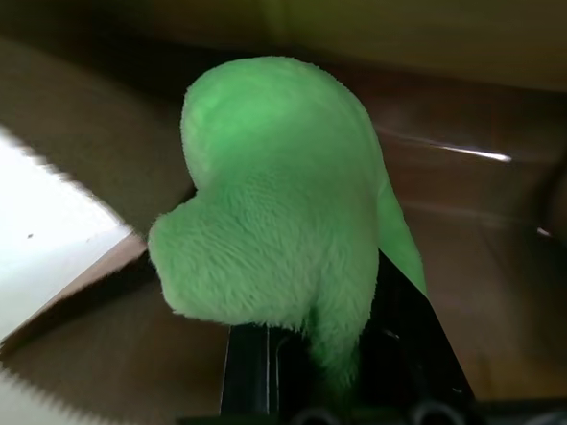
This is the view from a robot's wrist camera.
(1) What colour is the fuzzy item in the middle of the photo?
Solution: The fuzzy item is green.
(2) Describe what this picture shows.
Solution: A fuzzy green item that looks like a plush toy is at a black gripper, with blurry brown surfaces behind it and a white area at the left.
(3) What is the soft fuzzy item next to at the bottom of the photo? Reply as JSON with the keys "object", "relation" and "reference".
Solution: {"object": "soft fuzzy item", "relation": "next to", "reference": "black gripper"}
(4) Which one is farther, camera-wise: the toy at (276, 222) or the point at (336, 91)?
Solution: The point at (336, 91)
